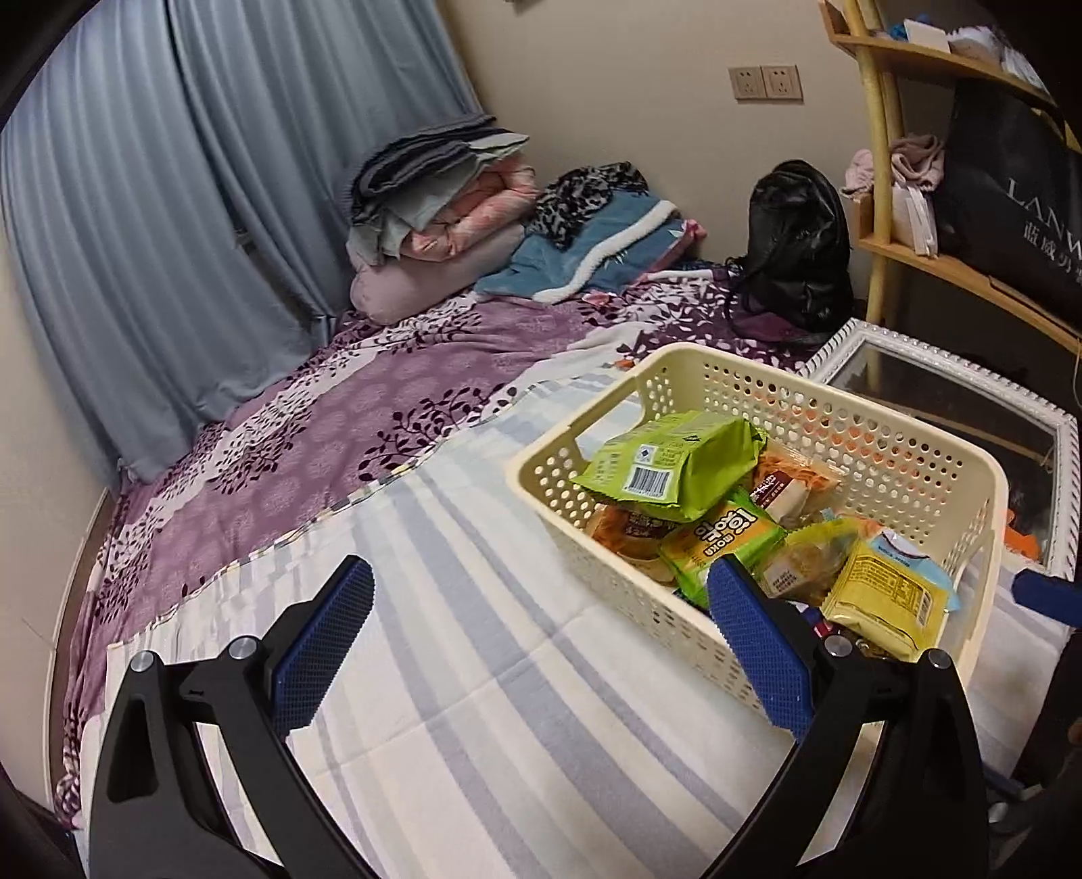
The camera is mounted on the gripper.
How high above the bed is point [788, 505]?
44mm.
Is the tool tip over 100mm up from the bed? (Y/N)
Y.
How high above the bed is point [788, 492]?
50mm.
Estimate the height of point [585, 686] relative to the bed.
0mm.
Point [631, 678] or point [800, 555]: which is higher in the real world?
Point [800, 555].
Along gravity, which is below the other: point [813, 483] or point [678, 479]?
Point [813, 483].
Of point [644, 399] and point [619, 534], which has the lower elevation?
Point [619, 534].
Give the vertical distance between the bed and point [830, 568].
78mm.
